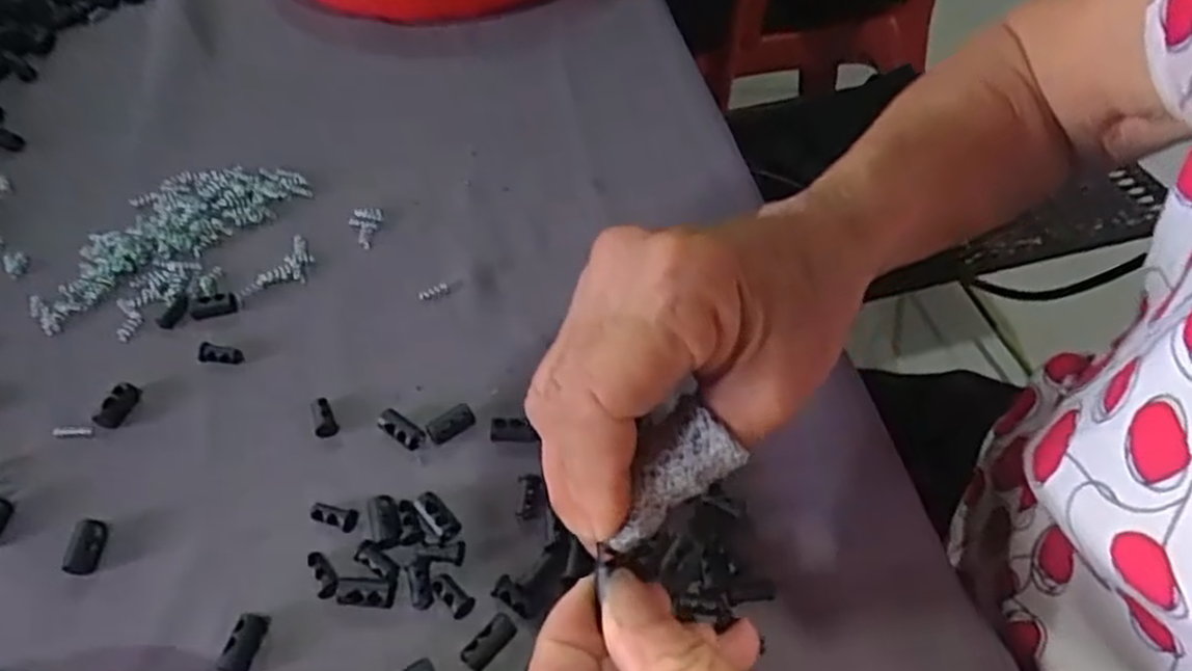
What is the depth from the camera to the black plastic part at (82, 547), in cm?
28.4
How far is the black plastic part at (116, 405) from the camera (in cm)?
32.1
